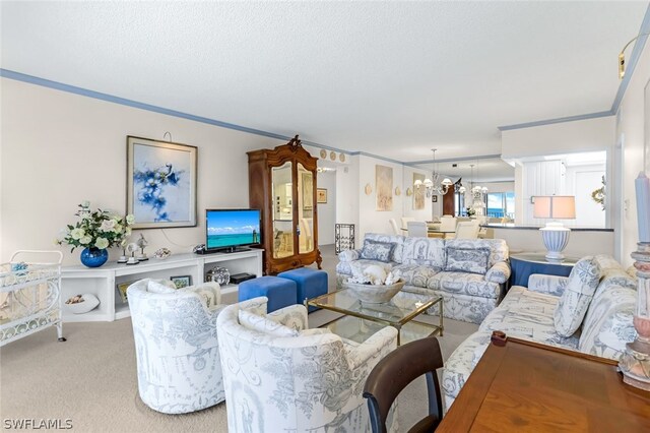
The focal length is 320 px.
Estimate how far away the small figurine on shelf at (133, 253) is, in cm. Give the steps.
Opposite edges: (132, 242), (133, 264)
Physical span ≈ 25.7 cm
Span in the image = sqrt((133 - 132)^2 + (264 - 242)^2) = 22 px
Distance from the camera = focal length * physical span / span in the image = 320 * 25.7 / 22 = 373.8 cm
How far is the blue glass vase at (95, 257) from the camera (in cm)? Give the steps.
Opposite edges: (80, 257), (108, 257)
Physical span ≈ 30.4 cm
Span in the image = 108 - 80 = 28 px
Distance from the camera = focal length * physical span / span in the image = 320 * 30.4 / 28 = 347.4 cm
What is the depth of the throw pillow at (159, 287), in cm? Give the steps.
Opposite edges: (146, 287), (175, 288)
Physical span ≈ 17.8 cm
Span in the image = sqrt((175 - 146)^2 + (288 - 287)^2) = 29 px
Distance from the camera = focal length * physical span / span in the image = 320 * 17.8 / 29 = 196.4 cm
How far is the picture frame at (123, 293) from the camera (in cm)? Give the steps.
Opposite edges: (132, 280), (123, 303)
Physical span ≈ 29.5 cm
Span in the image = sqrt((132 - 123)^2 + (303 - 280)^2) = 25 px
Distance from the camera = focal length * physical span / span in the image = 320 * 29.5 / 25 = 377.6 cm
